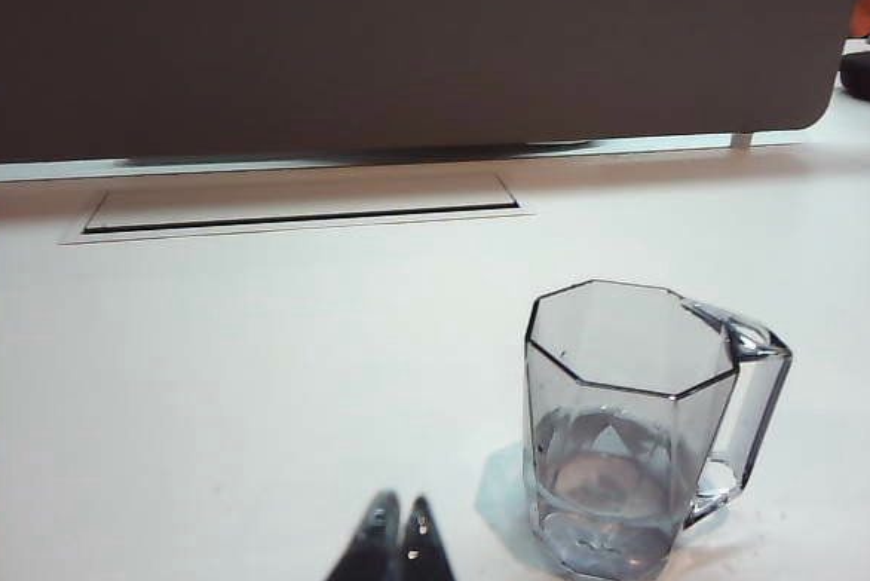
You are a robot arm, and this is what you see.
Question: What distance is the mug from the robot's fingertips?
Answer: 15.1cm

